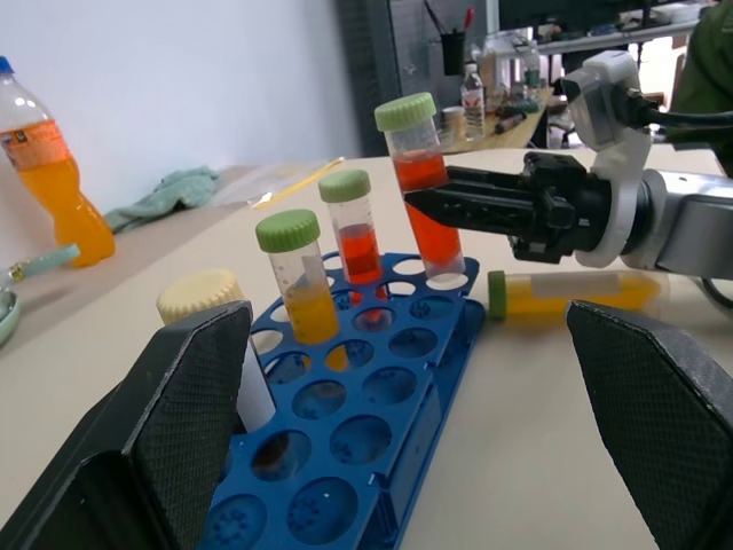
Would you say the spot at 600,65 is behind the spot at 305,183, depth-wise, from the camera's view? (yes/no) no
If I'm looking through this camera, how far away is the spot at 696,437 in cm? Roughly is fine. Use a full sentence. The depth of the spot at 696,437 is 6 centimetres.
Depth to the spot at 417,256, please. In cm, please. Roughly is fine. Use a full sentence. The spot at 417,256 sits 34 centimetres from the camera.
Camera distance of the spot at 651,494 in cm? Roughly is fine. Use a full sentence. The spot at 651,494 is at a depth of 7 centimetres.
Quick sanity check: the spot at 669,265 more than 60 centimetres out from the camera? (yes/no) no
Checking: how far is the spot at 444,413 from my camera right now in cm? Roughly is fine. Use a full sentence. From the look of it, the spot at 444,413 is 25 centimetres from the camera.
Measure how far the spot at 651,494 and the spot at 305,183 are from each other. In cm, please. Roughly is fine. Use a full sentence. The actual distance between the spot at 651,494 and the spot at 305,183 is close to 71 centimetres.
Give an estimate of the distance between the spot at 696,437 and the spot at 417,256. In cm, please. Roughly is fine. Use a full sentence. A straight line from the spot at 696,437 to the spot at 417,256 would be 28 centimetres long.
